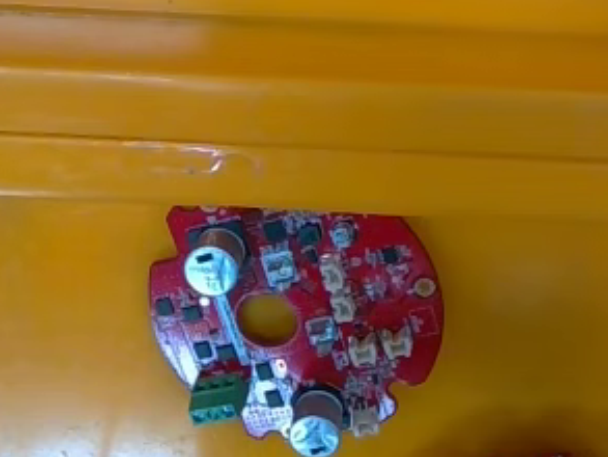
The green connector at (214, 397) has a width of 1.7 cm.
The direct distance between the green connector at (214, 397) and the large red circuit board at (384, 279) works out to 6.6 cm.
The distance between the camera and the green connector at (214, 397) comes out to 25.7 cm.
